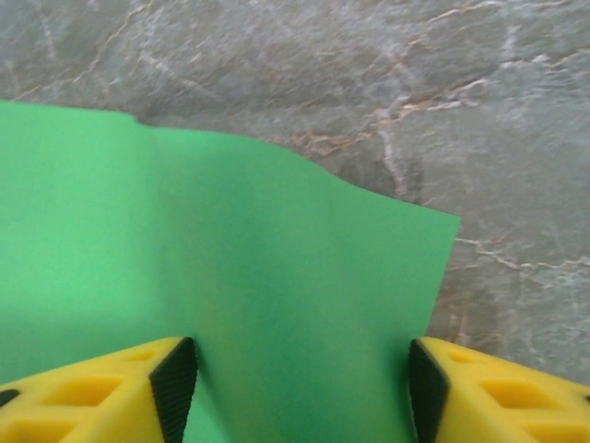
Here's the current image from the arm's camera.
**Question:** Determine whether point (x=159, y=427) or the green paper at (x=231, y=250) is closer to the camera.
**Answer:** point (x=159, y=427)

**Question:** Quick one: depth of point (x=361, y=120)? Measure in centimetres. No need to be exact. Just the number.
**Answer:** 9

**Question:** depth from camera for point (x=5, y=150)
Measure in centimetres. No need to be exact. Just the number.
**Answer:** 11

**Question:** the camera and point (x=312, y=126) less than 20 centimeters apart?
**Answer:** Yes.

